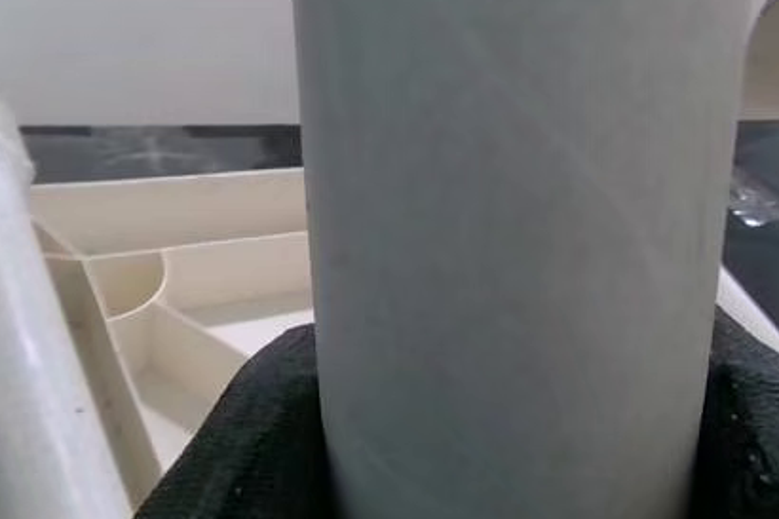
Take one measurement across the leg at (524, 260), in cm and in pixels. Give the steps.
Physical span ≈ 3.5 cm
Edge pixels: (312, 260), (719, 260)
Span in pixels = 719 − 312 = 407 px
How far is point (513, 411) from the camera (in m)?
0.06
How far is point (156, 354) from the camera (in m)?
0.29
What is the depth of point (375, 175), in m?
0.06
